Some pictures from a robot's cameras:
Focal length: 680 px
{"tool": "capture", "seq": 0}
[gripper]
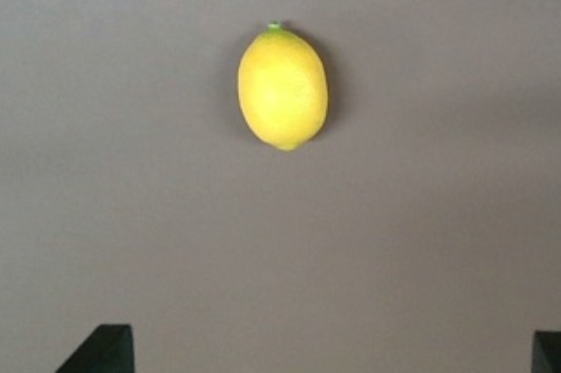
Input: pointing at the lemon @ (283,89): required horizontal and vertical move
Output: It needs 2.1 in to the left and 1.9 in up.
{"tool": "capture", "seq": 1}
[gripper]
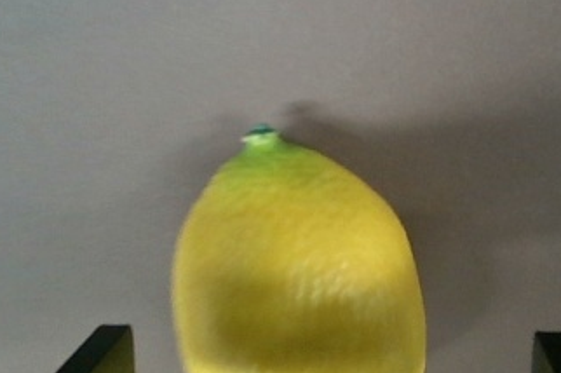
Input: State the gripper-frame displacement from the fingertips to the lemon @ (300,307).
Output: Roughly 0.2 in to the left, 0.8 in up and 0.6 in back.
